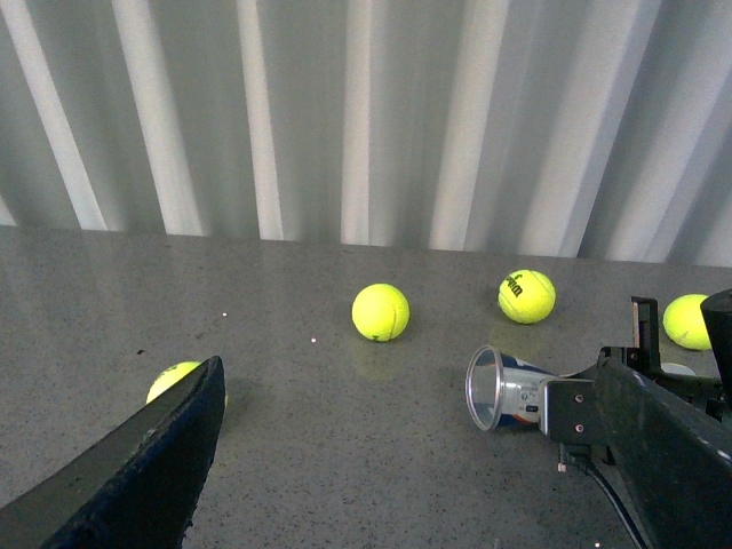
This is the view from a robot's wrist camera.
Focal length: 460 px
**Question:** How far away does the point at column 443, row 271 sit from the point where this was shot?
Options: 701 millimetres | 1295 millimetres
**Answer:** 701 millimetres

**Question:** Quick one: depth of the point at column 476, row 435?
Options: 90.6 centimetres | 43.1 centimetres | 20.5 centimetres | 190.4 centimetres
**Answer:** 43.1 centimetres

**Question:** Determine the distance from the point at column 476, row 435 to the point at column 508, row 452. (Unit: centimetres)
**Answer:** 3.2 centimetres

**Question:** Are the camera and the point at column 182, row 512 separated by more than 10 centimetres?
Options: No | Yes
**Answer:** No

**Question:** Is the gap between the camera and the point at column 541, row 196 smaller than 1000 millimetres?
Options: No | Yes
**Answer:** Yes

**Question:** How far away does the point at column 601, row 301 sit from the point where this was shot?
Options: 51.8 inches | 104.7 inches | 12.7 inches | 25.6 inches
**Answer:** 25.6 inches

